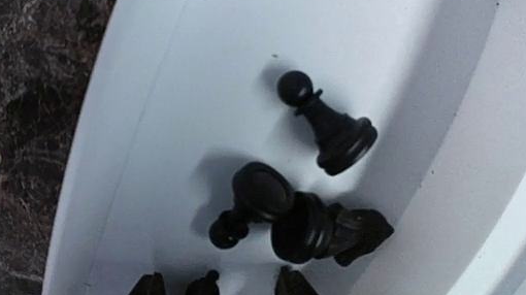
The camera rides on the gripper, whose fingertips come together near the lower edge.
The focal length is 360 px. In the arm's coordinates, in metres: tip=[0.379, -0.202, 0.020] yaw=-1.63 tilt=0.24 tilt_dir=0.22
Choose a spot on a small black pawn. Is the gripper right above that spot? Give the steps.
Small black pawn: pixel (343, 138)
Where the gripper would land: (221, 288)
Error right in the picture ≈ 0.027 m
Error up in the picture ≈ 0.049 m
Picture right, in the arm's axes = (cos(yaw), sin(yaw)) = (cos(-1.63), sin(-1.63)) = (-0.059, -0.998)
Picture up, in the arm's axes = (-sin(yaw), cos(yaw)) = (0.998, -0.059)
Move = error right × picture right + error up × picture up = 0.027 × (-0.059, -0.998) + 0.049 × (0.998, -0.059) = (0.047, -0.030) m
Target = tip + move = (0.379, -0.202) + (0.047, -0.030) = (0.426, -0.232) m
Distance to move = √(0.047² + (-0.030)²) = 0.056 m
Lined up (within 0.02 m)? 0.056 ≥ 0.02, so no
